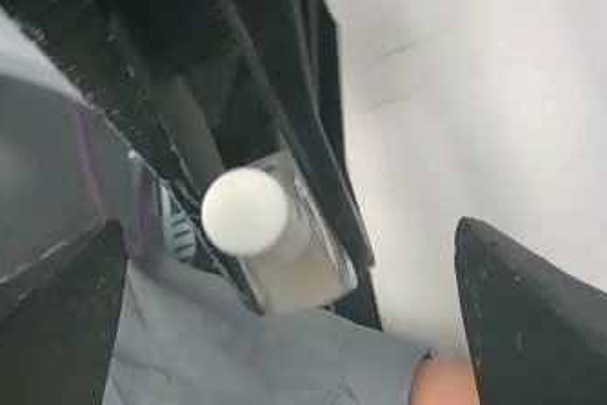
If they were exactly equal in size, which would fill less of the frame: the grey sleeve at column 258, row 371 or the cap at column 246, row 207?
the grey sleeve
If depth keying removed only the more distant of the cap at column 246, row 207 and the grey sleeve at column 258, row 371, would the grey sleeve at column 258, row 371 stay in the picture?
no
